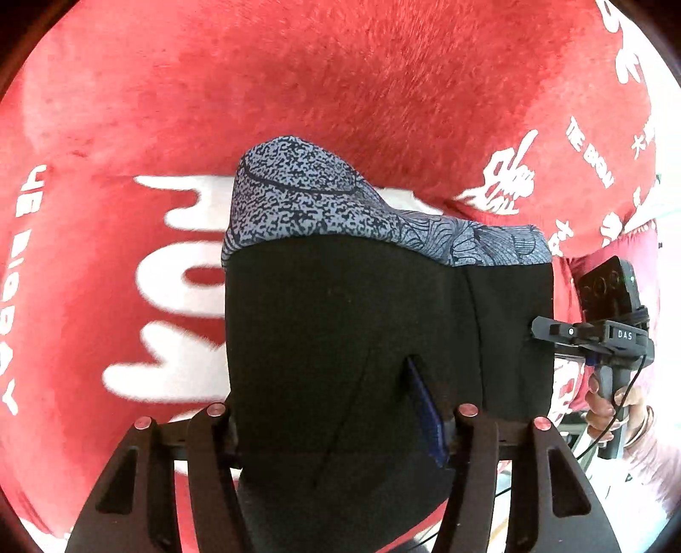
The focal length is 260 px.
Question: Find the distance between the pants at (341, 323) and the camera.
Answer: Its depth is about 9 cm.

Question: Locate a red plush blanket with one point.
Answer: (341, 85)

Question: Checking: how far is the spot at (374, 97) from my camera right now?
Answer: Depth: 16 cm.

